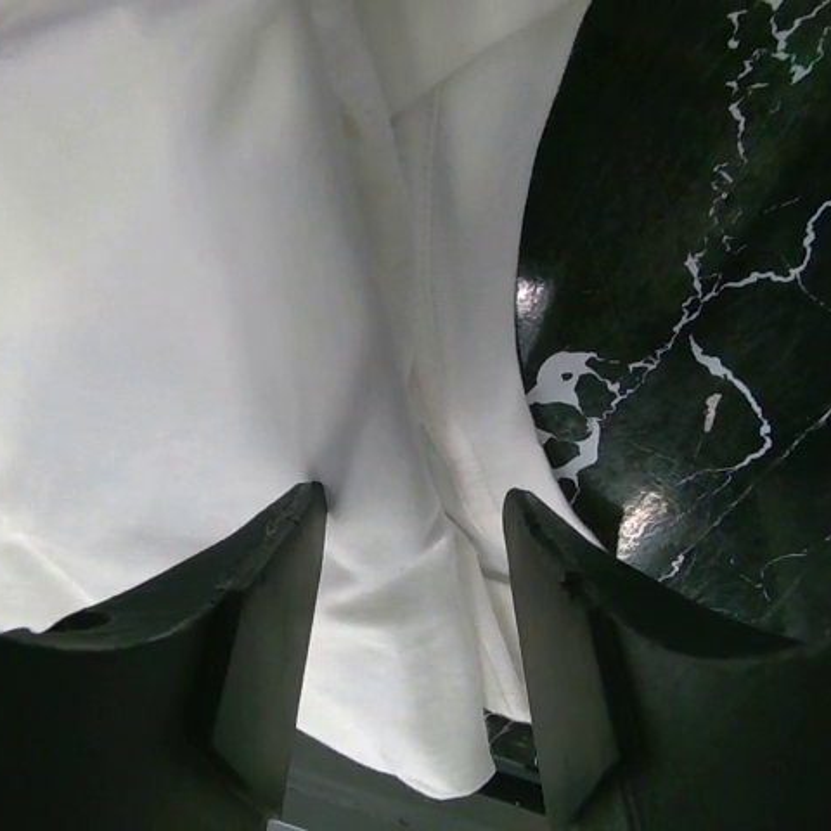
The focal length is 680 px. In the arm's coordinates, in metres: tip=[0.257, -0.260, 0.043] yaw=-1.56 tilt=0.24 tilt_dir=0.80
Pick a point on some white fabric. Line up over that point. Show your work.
White fabric: at (194, 243)
Where the gripper would land: (414, 504)
Gap right in the picture ~ -0.042 m
Gap up in the picture ~ 0.056 m
Picture right, in the arm's axes = (cos(yaw), sin(yaw)) = (cos(-1.56), sin(-1.56)) = (0.011, -1.000)
Picture up, in the arm's axes = (-sin(yaw), cos(yaw)) = (1.000, 0.011)
Move = gap right * picture right + gap up * picture up = -0.042 * (0.011, -1.000) + 0.056 * (1.000, 0.011) = (0.056, 0.043) m
Goal = tip + move = (0.257, -0.260) + (0.056, 0.043) = (0.313, -0.217) m
Distance to move = sqrt(0.056**2 + 0.043**2) = 0.071 m
Lined up to begin with (within 0.02 m)? 0.071 >= 0.02, so no
